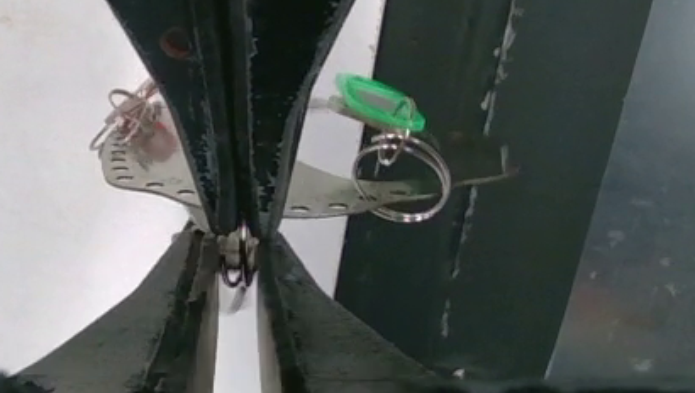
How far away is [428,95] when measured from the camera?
1.256 feet

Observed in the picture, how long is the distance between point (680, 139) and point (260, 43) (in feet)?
1.19

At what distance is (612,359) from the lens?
17.44 inches

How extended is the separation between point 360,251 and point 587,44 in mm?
156

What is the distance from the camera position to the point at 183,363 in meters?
0.08

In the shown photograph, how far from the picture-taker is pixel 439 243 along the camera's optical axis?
0.41 m

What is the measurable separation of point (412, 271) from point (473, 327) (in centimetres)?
4.9

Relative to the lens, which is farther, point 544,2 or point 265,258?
point 544,2

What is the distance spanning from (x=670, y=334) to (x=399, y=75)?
0.701 ft

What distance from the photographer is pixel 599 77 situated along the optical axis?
0.39 meters

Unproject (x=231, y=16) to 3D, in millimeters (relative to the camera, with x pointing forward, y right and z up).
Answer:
(83, -14, 21)

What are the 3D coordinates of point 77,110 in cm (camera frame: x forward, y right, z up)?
(36.9, -14.2, 4.5)

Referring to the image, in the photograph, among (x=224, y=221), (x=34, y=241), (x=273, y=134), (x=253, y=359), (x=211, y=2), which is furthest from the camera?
(x=253, y=359)

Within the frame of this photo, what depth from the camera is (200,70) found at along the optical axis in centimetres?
9.1

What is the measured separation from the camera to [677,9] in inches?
14.89

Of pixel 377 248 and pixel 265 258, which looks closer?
pixel 265 258

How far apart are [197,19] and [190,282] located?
0.143 ft

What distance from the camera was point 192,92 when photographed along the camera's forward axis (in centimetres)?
9.5

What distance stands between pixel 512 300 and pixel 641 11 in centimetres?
16.4

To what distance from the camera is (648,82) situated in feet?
1.28

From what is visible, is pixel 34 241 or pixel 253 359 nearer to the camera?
pixel 34 241

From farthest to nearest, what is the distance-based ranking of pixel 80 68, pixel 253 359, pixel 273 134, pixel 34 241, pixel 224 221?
1. pixel 253 359
2. pixel 34 241
3. pixel 80 68
4. pixel 224 221
5. pixel 273 134

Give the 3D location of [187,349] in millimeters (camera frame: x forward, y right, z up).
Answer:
(88, -19, -18)
